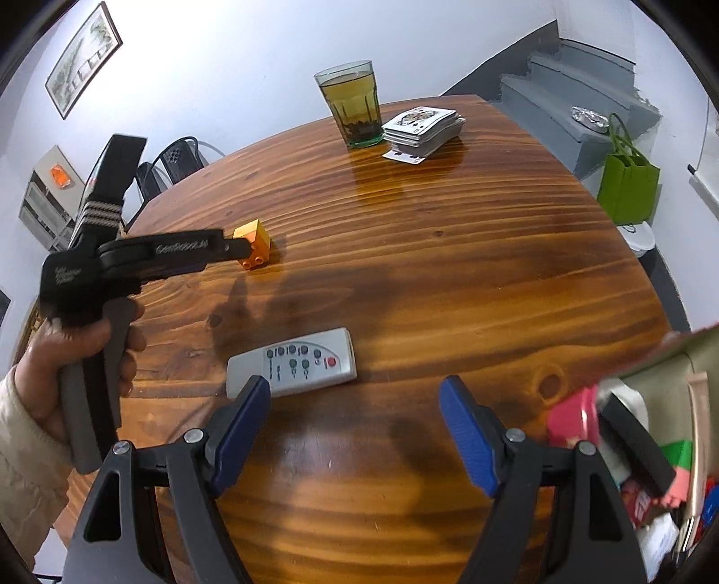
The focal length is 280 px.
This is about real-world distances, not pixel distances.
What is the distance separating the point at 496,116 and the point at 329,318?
468 millimetres

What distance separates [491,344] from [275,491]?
0.594ft

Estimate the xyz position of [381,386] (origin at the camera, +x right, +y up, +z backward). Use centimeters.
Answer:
(1.8, -5.3, -17.9)

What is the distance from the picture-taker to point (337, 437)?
16.8cm

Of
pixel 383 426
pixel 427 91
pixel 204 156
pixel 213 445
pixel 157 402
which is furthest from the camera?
pixel 204 156

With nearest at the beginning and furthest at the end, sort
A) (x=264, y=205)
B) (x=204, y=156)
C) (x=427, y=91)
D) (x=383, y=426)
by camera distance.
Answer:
(x=383, y=426)
(x=264, y=205)
(x=427, y=91)
(x=204, y=156)

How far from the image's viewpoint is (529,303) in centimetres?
17.8

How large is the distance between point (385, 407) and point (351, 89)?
383mm

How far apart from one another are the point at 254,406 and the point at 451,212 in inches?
9.52

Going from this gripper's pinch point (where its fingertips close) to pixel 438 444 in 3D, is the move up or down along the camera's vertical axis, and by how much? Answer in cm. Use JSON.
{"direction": "down", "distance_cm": 4.7}

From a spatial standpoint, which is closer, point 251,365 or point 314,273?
point 251,365

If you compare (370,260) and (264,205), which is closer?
(370,260)

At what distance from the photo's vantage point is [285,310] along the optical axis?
0.238 metres

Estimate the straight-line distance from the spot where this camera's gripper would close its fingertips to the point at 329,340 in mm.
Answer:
66

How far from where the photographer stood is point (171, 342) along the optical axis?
263 mm

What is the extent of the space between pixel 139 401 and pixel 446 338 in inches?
12.73

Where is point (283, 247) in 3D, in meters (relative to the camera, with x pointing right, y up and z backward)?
(-0.077, 0.064, -0.287)

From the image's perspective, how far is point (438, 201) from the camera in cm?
26.3

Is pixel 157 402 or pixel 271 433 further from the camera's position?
pixel 157 402

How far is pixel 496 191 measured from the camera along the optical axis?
0.825ft

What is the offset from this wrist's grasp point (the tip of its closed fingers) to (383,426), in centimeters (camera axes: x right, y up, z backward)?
(1.8, -3.9, -3.5)

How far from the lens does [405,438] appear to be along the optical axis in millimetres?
156

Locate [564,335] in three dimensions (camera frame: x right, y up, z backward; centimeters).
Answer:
(15.2, -2.0, -15.7)

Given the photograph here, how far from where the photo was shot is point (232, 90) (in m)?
1.277

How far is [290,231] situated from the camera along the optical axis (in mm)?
300

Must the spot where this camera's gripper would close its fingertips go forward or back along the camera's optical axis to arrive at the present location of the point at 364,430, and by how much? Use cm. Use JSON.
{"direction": "forward", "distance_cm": 3.6}

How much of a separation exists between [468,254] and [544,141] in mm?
1248
